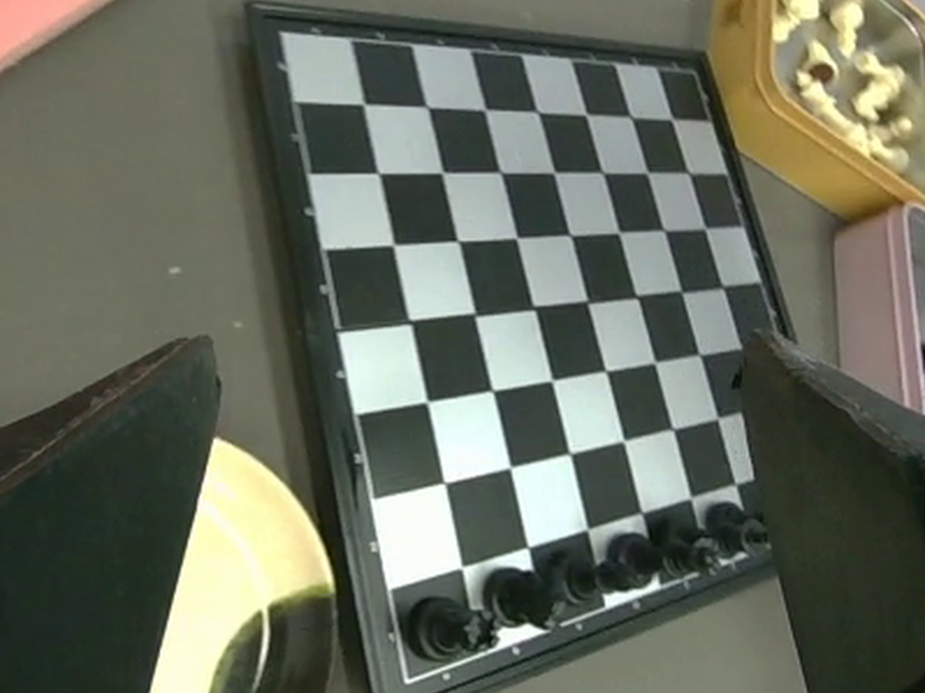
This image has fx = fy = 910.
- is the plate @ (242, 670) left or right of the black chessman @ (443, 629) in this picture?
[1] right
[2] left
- [2] left
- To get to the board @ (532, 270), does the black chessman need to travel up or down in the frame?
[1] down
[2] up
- [2] up
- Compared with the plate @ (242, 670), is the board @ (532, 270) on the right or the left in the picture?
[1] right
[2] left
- [1] right
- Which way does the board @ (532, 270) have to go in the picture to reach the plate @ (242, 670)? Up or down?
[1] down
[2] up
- [1] down
